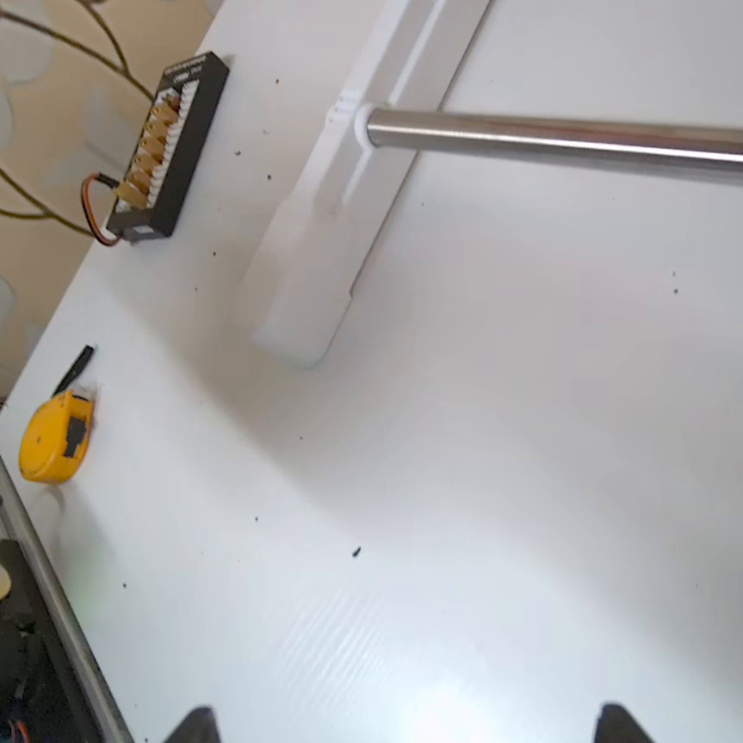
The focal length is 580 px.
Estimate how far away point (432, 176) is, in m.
0.303
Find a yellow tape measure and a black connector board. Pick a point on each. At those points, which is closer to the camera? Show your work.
Yellow tape measure: at (56, 435), depth ≈ 41.1 cm
Black connector board: at (194, 83), depth ≈ 45.3 cm
Comparison: 41.1 < 45.3
Answer: yellow tape measure
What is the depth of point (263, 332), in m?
0.286
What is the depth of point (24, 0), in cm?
48.3
